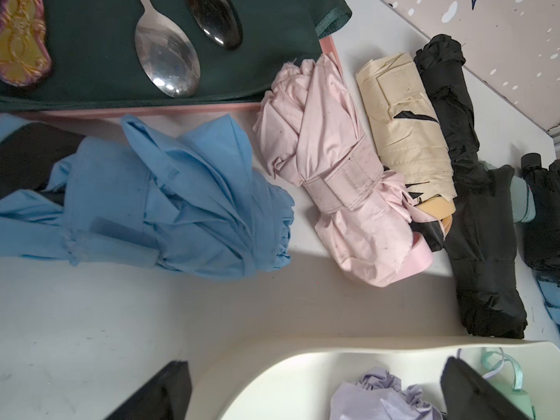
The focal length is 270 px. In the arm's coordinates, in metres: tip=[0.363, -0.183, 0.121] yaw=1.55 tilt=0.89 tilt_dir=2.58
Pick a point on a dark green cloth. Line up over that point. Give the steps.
Dark green cloth: at (84, 50)
Going straight down, the gripper lands at: (233, 334)
Gap right in the picture ≈ -0.104 m
Gap up in the picture ≈ 0.160 m
Picture right, in the arm's axes = (cos(yaw), sin(yaw)) = (cos(1.55), sin(1.55)) = (0.021, 1.000)
Picture up, in the arm's axes = (-sin(yaw), cos(yaw)) = (-1.000, 0.021)
Move = gap right × picture right + gap up × picture up = -0.104 × (0.021, 1.000) + 0.160 × (-1.000, 0.021) = (-0.162, -0.101) m
New position = tip + move = (0.363, -0.183) + (-0.162, -0.101) = (0.201, -0.284) m
Distance to move = √((-0.162)² + (-0.101)²) = 0.191 m
Lined up before moving (within 0.02 m)? 0.191 ≥ 0.02, so no
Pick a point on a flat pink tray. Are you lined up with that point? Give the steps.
Flat pink tray: at (148, 111)
Going straight down, the gripper lands at: (233, 334)
Gap right in the picture ≈ -0.068 m
Gap up in the picture ≈ 0.132 m
Picture right, in the arm's axes = (cos(yaw), sin(yaw)) = (cos(1.55), sin(1.55)) = (0.021, 1.000)
Picture up, in the arm's axes = (-sin(yaw), cos(yaw)) = (-1.000, 0.021)
Move = gap right × picture right + gap up × picture up = -0.068 × (0.021, 1.000) + 0.132 × (-1.000, 0.021) = (-0.133, -0.065) m
New position = tip + move = (0.363, -0.183) + (-0.133, -0.065) = (0.230, -0.248) m
Distance to move = √((-0.133)² + (-0.065)²) = 0.148 m
Lined up (within 0.02 m)? 0.148 ≥ 0.02, so no
